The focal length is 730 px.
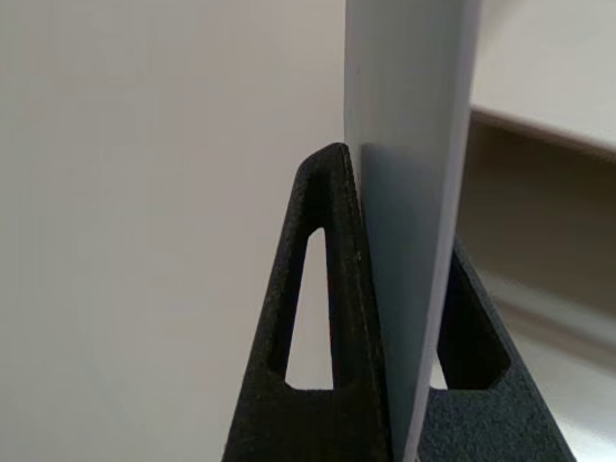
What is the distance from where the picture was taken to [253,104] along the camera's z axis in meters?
0.655

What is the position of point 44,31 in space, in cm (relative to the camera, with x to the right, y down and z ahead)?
(-15.5, -11.7, 41.4)

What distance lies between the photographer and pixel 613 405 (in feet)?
3.677

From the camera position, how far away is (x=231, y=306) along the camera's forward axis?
0.751 meters

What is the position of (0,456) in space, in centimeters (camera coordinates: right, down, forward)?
(-21.1, 15.5, 49.3)

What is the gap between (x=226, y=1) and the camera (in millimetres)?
567

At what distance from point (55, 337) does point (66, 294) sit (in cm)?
3.3

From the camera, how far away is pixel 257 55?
63.3 centimetres

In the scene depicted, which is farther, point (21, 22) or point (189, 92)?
point (189, 92)

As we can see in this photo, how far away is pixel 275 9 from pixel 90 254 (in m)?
0.279

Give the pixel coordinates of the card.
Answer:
[412,13]

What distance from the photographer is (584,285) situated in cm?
126.7

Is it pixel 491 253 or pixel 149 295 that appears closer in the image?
pixel 149 295

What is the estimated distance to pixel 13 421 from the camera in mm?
494

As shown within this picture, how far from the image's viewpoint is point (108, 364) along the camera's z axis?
0.577 m

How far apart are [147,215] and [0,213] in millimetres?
147

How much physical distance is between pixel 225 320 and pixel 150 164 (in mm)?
249

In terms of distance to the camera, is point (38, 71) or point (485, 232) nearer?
point (38, 71)
